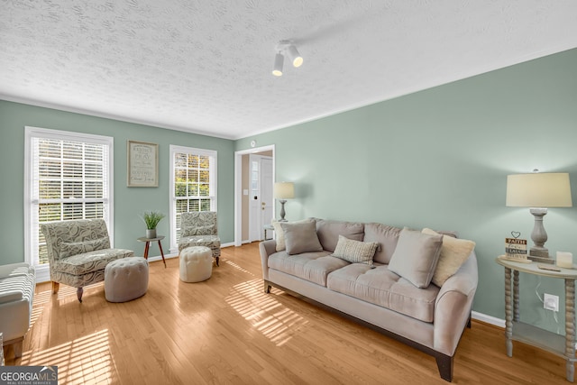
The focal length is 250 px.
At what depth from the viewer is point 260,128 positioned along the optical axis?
4914 mm

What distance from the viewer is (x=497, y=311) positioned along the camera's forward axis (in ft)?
7.98

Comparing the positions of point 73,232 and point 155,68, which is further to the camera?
point 73,232

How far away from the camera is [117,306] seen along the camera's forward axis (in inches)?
110

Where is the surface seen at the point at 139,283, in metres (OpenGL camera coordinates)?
(-1.80, -1.10, -2.96)

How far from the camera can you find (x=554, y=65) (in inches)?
84.3

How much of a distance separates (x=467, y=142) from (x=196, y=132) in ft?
15.0

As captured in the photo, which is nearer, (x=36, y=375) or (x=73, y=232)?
(x=36, y=375)

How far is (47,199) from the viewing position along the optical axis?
3.53 metres

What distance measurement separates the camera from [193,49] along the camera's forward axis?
2.14 m

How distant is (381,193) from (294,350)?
7.11ft

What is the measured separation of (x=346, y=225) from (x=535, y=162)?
1.93m

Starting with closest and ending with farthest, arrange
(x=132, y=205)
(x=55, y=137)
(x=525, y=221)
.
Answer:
(x=525, y=221) < (x=55, y=137) < (x=132, y=205)

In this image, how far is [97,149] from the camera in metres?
3.98

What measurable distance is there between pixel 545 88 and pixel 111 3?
3.51m

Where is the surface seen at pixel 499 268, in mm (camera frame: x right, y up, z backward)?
(2082, -746, -2420)

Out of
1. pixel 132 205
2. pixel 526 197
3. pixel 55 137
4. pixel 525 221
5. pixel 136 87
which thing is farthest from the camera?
pixel 132 205

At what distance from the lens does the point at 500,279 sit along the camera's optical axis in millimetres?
2412

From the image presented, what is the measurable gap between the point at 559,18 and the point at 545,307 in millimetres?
2337

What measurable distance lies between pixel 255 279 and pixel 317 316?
1326 mm

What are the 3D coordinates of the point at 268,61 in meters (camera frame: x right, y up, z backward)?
(-0.19, 1.26, -2.36)

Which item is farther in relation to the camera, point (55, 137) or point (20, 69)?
point (55, 137)

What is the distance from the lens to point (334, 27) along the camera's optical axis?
186cm
